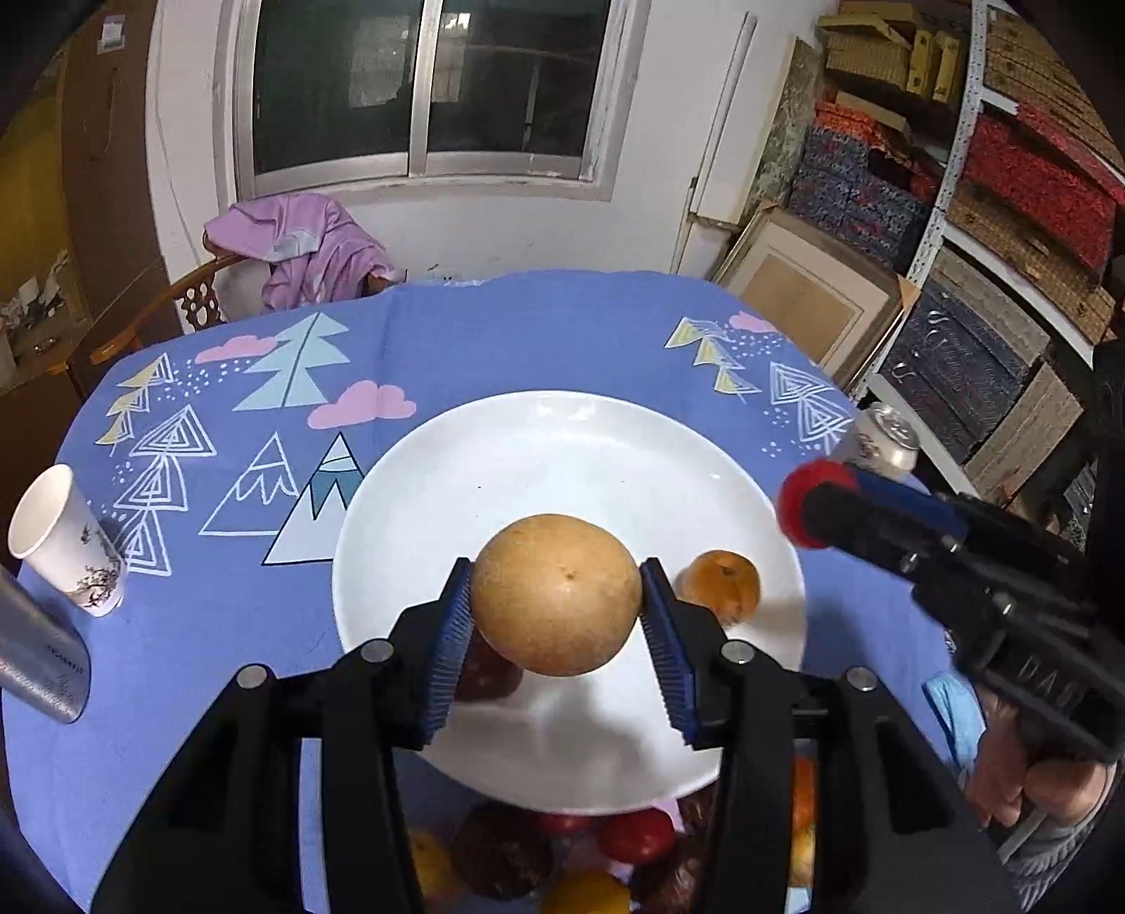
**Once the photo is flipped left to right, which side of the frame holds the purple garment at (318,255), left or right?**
Right.

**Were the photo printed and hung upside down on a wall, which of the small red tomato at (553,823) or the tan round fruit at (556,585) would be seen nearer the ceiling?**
The small red tomato.

